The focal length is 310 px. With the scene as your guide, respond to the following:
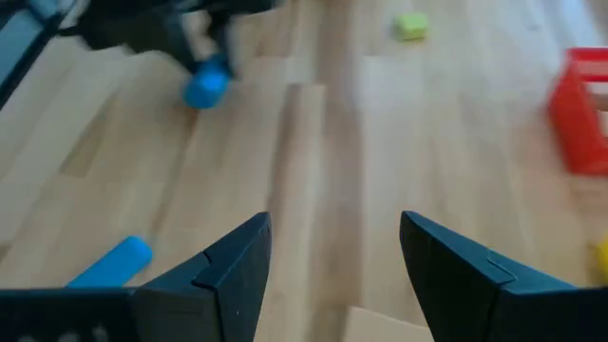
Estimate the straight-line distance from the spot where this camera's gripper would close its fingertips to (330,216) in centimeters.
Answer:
16.6

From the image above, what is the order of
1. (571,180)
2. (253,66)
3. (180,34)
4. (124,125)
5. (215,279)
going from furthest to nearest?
(253,66) → (124,125) → (571,180) → (180,34) → (215,279)

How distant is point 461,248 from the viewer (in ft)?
0.246

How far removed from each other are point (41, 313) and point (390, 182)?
27.3cm

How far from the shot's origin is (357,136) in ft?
1.023

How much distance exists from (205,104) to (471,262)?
28.1cm

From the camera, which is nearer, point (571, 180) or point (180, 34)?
point (180, 34)

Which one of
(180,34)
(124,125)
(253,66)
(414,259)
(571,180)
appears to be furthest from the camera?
(253,66)

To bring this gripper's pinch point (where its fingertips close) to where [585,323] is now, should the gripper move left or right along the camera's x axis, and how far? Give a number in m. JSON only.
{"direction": "right", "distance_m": 0.028}

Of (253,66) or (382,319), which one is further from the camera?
(253,66)

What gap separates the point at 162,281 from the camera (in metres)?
0.060

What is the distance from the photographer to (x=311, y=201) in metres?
0.281

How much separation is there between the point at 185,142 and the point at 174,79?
9.3 cm

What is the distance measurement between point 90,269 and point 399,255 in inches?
9.82

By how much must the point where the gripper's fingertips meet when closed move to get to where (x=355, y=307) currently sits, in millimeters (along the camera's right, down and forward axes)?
(26, 86, 129)

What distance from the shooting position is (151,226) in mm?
274

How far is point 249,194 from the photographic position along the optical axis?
28.6 centimetres

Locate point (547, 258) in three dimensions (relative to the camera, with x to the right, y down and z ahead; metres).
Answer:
(0.196, 0.071, 0.250)

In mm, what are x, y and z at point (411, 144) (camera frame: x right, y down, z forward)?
(102, -27, 305)

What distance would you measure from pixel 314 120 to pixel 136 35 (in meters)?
0.173

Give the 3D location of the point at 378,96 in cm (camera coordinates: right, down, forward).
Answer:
(7.6, -8.3, 33.4)

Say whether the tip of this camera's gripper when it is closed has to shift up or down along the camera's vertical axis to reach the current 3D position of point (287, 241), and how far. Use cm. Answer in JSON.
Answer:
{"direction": "down", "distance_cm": 4.1}

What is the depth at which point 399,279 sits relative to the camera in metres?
0.247

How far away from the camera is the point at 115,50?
38.3cm

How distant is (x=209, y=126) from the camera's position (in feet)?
1.060

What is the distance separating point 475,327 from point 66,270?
31.3cm
